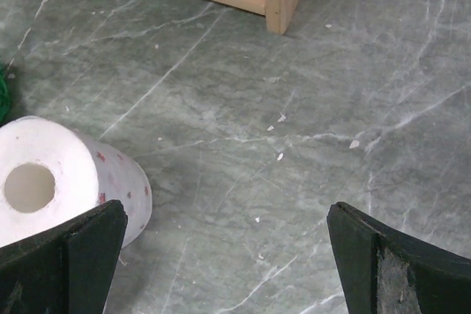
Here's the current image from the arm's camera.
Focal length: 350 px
the bare white roll located at <37, 174> lateral displacement from the fingertips = 148 mm to the left.
approach-axis distance from the jaw tips to the bare white roll located at <37, 174> = 75 mm.
